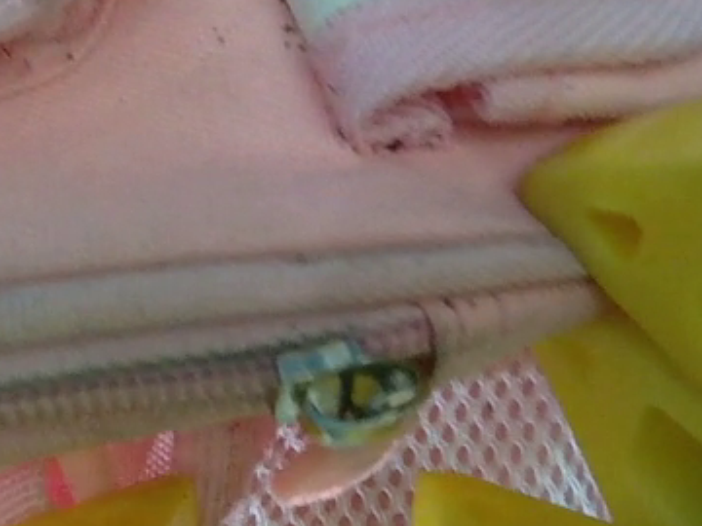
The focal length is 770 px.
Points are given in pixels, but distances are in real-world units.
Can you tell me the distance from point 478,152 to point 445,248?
0.015 m

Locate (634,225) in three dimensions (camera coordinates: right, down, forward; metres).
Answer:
(0.025, -0.003, 0.070)

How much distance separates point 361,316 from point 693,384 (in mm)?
29

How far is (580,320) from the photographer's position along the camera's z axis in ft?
0.253

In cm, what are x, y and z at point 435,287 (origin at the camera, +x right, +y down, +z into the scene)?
(0.8, 0.2, 7.2)

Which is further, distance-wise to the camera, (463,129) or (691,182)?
(463,129)

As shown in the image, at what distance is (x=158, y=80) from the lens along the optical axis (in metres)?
0.076

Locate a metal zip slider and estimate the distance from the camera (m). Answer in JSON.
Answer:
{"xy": [350, 394], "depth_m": 0.069}

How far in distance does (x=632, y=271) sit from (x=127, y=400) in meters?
0.045

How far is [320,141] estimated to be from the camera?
7.7 cm

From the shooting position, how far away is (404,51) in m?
0.074

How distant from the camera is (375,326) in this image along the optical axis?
0.069m

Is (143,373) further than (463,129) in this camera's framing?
No

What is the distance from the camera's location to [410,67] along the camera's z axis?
0.073 meters

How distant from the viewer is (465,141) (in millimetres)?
83

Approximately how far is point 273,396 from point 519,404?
7.8cm

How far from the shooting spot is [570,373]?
0.277 feet
